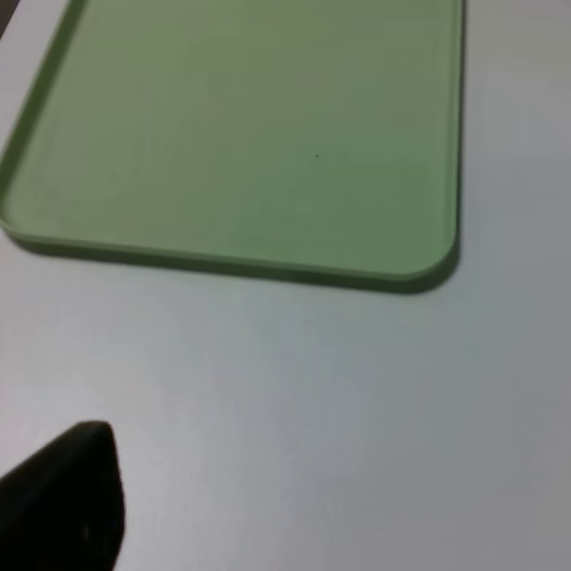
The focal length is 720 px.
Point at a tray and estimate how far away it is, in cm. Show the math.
Position in the image: (235, 128)
Edge pixels: (13, 132), (459, 146)
Size in the image = sqrt((459 - 13)^2 + (146 - 132)^2) = 446 px
Real size: about 26.9 cm
Distance from the camera = focal length * real size / size in the image = 720 * 26.9 / 446 = 43.4 cm
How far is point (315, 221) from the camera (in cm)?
42.2
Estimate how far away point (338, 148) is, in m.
0.450
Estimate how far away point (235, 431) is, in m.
0.358
